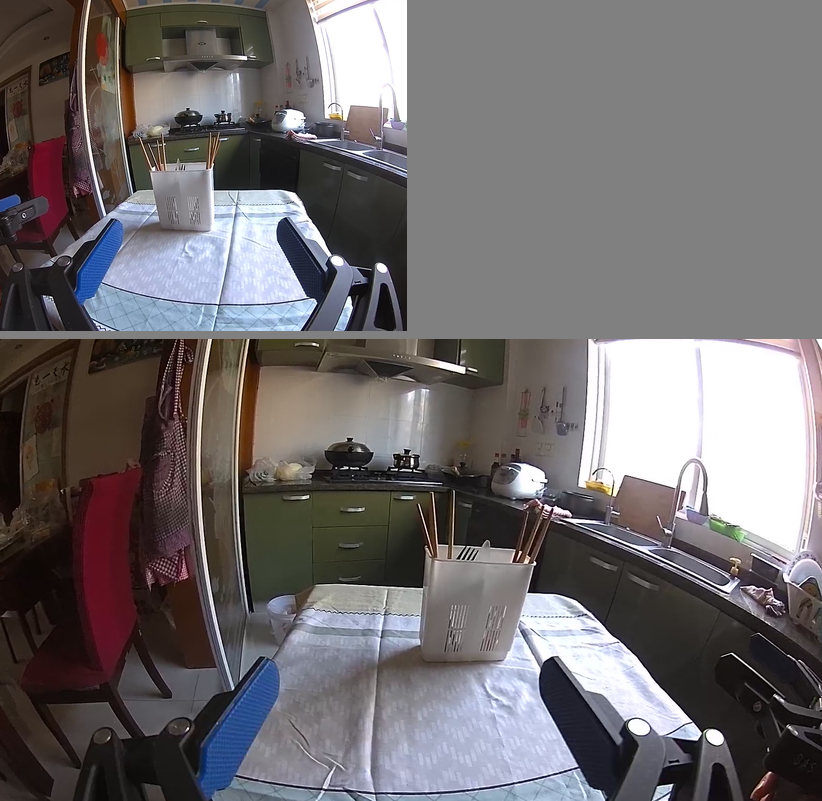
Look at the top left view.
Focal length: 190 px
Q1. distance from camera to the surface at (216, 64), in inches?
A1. ~81.4 inches

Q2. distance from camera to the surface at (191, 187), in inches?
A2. ~16.4 inches

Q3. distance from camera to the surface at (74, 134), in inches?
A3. ~42.8 inches

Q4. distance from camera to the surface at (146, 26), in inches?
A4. ~65.9 inches

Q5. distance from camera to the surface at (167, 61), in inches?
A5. ~70.6 inches

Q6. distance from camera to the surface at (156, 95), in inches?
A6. ~89.8 inches

